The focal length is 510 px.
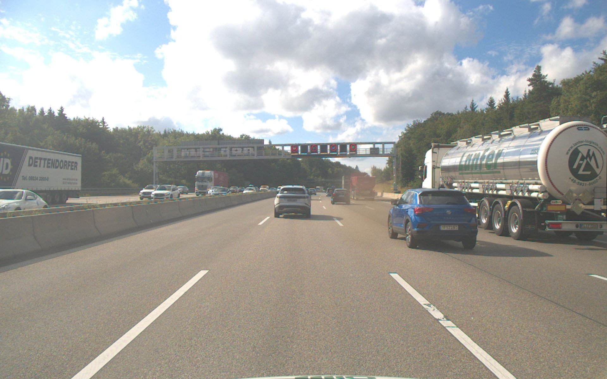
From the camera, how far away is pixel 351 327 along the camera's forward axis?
5.70 meters

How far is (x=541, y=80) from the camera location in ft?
227

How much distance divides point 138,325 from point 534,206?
12705 millimetres

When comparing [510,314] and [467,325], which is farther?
[510,314]

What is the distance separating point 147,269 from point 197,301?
3.13 meters

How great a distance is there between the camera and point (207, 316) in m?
6.16

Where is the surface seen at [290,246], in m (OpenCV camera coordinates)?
(-0.49, 1.52, 13.55)

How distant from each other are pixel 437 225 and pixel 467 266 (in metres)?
1.67

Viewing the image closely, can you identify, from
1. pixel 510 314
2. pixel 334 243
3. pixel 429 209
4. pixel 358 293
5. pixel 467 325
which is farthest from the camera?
pixel 334 243

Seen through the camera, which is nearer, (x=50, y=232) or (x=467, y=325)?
(x=467, y=325)

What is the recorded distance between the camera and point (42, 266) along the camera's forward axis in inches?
390

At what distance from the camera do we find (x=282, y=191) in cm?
2497

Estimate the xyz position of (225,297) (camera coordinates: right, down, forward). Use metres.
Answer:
(-1.18, 1.51, 7.30)

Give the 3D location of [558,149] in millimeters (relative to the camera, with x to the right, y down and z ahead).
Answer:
(6835, -966, 13953)

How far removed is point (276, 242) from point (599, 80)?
53922 mm

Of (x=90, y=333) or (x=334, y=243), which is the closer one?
(x=90, y=333)

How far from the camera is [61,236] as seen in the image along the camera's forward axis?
1302 centimetres

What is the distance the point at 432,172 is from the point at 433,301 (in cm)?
2058

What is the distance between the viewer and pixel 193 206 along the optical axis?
28.9 meters

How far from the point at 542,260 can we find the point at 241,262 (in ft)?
21.7

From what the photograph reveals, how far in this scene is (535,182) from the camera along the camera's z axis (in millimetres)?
15936

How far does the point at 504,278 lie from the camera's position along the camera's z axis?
29.3 ft

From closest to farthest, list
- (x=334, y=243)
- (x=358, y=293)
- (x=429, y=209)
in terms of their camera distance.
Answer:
(x=358, y=293), (x=429, y=209), (x=334, y=243)
